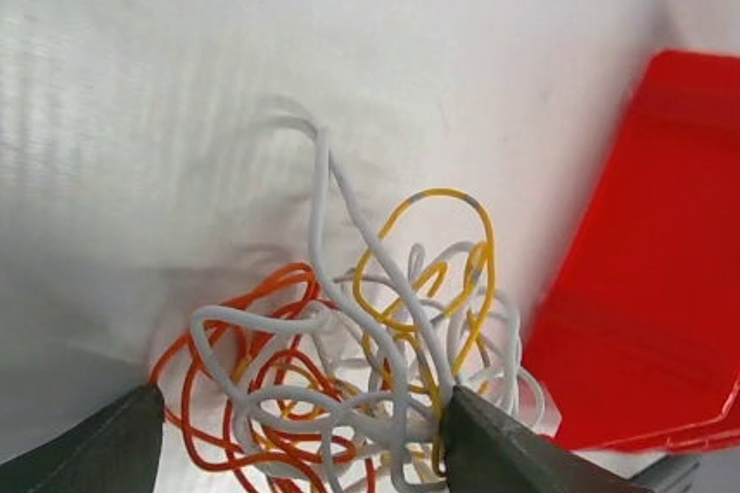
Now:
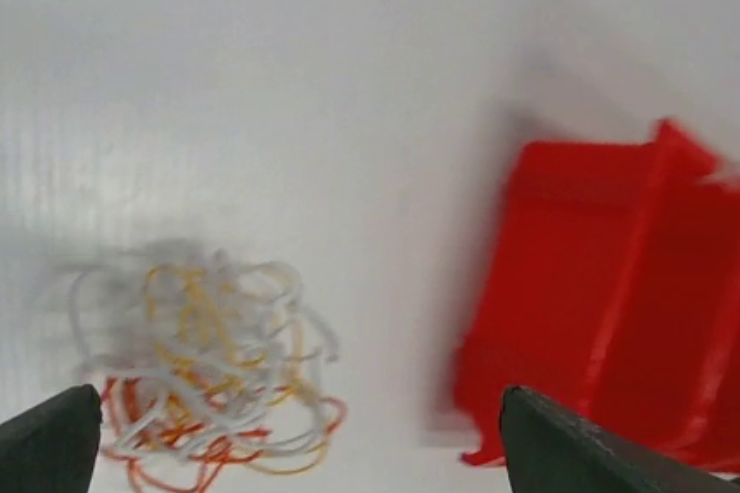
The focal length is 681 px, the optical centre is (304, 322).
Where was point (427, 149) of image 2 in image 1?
[582, 26]
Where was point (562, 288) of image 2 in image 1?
[708, 240]
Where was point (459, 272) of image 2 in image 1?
[564, 204]
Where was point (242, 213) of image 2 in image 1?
[385, 60]
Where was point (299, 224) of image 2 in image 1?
[442, 96]
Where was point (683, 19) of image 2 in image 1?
out of view
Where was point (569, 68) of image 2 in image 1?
out of view
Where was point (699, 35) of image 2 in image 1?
out of view
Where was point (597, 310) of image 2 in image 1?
out of view
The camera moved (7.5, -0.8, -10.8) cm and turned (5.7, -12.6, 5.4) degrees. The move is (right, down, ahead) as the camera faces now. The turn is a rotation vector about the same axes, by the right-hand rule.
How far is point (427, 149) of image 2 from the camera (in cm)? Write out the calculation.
Match in image 1: (582, 26)
Lens distortion: small
Corrected for the turn = (582, 26) rotated by (-5.7, 12.6, -5.4) degrees = (730, 40)
Disparity in x = 730 - 427 = 303 px
Pixels from centre = 730 - 304 = 426 px
Depth = (focal length · move right - pixels from centre · move ahead) / disparity = (681 · 7.5 - 426 · (-10.8)) / 303 = (5107.5 - (-4600.8)) / 303 = 9708.3 / 303 = 32.0 cm
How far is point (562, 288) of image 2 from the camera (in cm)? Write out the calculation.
Match in image 1: (708, 240)
Lens distortion: small
Corrected for the turn = (708, 240) rotated by (-5.7, 12.6, -5.4) degrees = (930, 248)
Disparity in x = 930 - 562 = 368 px
Pixels from centre = 930 - 304 = 626 px
Depth = (focal length · move right - pixels from centre · move ahead) / disparity = (681 · 7.5 - 626 · (-10.8)) / 368 = (5107.5 - (-6760.8)) / 368 = 11868.3 / 368 = 32.3 cm
